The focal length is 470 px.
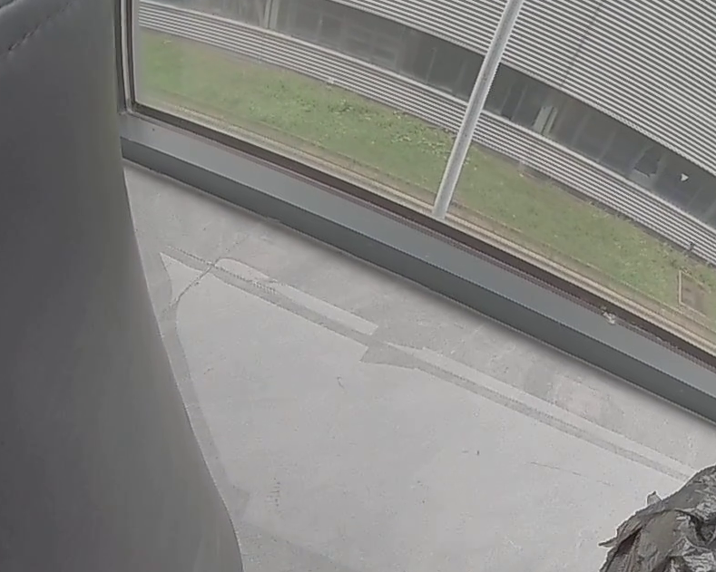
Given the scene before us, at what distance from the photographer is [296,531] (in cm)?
42.1

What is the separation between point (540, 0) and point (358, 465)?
532mm

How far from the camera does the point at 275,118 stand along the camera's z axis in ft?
2.337

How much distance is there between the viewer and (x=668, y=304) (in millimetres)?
571

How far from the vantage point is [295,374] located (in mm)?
552

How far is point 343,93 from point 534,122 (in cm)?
25.4

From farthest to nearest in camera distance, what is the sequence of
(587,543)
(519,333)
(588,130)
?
(519,333)
(588,130)
(587,543)

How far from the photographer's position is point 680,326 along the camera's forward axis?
22.81 inches

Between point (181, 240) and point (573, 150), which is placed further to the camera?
point (181, 240)

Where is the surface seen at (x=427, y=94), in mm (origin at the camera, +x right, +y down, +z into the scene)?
(76, -241, 586)

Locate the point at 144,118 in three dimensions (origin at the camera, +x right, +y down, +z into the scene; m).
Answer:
(-0.372, -0.287, 0.821)

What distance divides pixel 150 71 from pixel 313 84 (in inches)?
12.01

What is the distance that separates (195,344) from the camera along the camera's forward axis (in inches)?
22.32

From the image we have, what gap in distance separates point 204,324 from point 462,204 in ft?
1.200

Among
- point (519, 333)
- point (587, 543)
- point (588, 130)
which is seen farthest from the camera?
point (519, 333)

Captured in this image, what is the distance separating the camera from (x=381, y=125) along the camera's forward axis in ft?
2.102

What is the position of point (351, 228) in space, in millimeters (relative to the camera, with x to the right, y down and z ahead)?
(-10, -78, 676)

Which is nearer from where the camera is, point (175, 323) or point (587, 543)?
point (587, 543)

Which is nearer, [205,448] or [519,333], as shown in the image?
[205,448]

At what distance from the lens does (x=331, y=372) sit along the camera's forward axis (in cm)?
55.8

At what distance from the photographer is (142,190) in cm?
75.5

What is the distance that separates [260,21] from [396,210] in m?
0.322

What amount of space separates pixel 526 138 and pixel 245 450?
1.568ft
